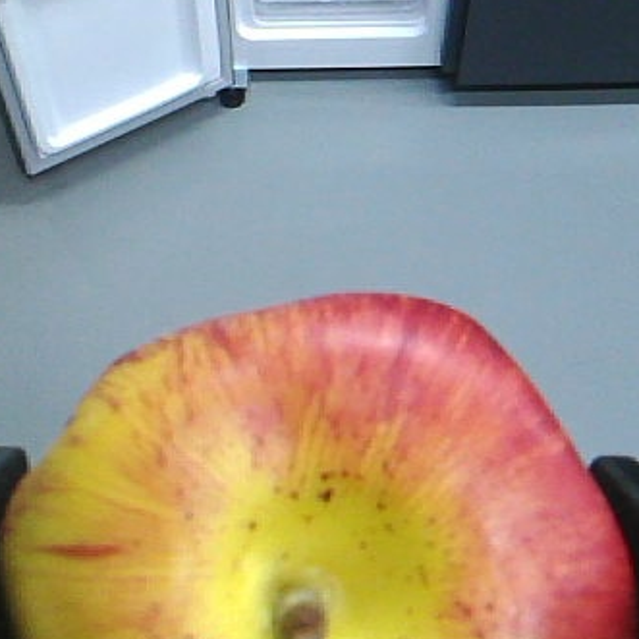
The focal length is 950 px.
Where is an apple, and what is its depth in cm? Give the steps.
Pixel: (311, 543)
Opposite edges: (2, 534), (620, 534)
Size in the image = 620 − 2 = 618 px
Actual size ≈ 6.6 cm
Distance = focal length × actual size / size in the image = 950 × 6.6 / 618 = 10.1 cm
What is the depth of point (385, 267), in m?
1.430
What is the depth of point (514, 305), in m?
1.384
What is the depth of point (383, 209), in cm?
150.3
